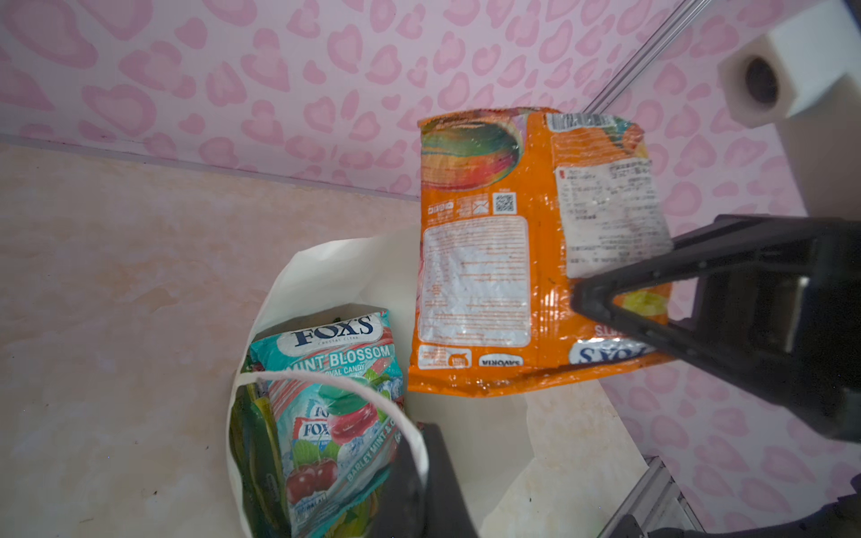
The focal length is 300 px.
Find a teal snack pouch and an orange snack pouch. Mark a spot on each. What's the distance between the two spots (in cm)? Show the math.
Teal snack pouch: at (339, 440), depth ~ 20.7 cm
Orange snack pouch: at (542, 204), depth ~ 15.5 cm
Gap in the image plane ~ 18.5 cm
Depth gap = 20.7 - 15.5 = 5.2 cm
Distance = sqrt(gap in the image plane**2 + depth gap**2) = sqrt(18.5**2 + 5.2**2) = 19.2 cm
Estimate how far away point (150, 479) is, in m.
0.285
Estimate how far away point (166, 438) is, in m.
0.305
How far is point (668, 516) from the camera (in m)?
0.616
